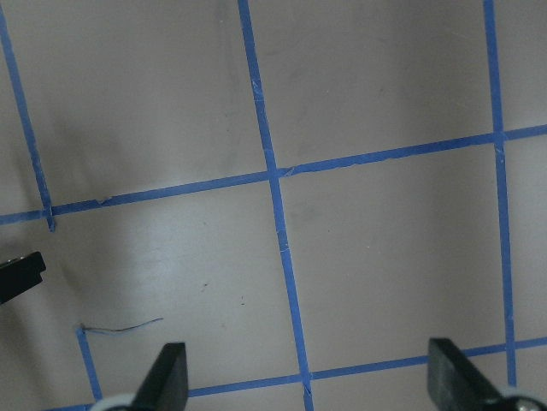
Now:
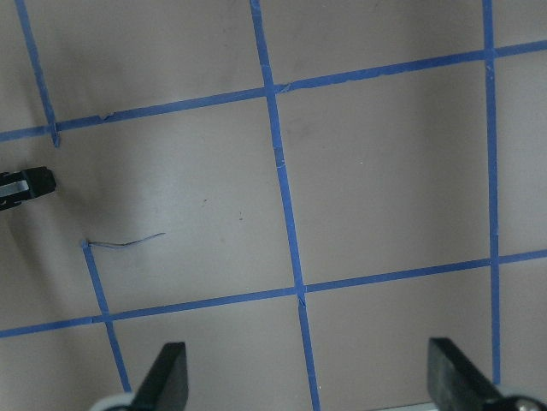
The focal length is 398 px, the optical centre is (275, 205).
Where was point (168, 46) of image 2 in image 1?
[169, 131]
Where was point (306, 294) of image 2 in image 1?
[312, 381]
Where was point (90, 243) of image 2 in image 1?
[84, 329]
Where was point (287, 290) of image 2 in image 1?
[292, 378]
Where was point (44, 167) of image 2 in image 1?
[38, 252]
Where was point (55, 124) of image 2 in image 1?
[51, 208]
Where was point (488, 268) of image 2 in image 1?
[504, 354]
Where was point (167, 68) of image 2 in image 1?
[168, 153]
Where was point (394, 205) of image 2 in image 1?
[404, 290]
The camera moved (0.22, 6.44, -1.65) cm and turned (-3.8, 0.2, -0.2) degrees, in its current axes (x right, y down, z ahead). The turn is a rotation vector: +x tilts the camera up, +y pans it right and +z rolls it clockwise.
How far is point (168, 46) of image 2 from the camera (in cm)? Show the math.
In image 1: (169, 131)
Lens distortion: small
Without the rotation = (169, 131) rotated by (3.8, -0.2, 0.2) degrees = (166, 103)
Parallax in y = 103 − 46 = 57 px
Pixels from centre = 103 − 205 = -102 px
Depth = (focal length × move down − pixels from centre × move ahead) / parallax = (398 × 6.44 − (-102) × (-1.65)) / 57 = (2563.12 − 168.3) / 57 = 2394.82 / 57 = 42.0 cm
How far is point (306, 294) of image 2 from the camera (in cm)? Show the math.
In image 1: (312, 381)
Lens distortion: small
Without the rotation = (312, 381) rotated by (3.8, -0.2, 0.2) degrees = (309, 350)
Parallax in y = 350 − 294 = 56 px
Pixels from centre = 350 − 205 = 145 px
Depth = (focal length × move down − pixels from centre × move ahead) / parallax = (398 × 6.44 − 145 × (-1.65)) / 56 = (2563.12 − (-239.25)) / 56 = 2802.37 / 56 = 50.0 cm
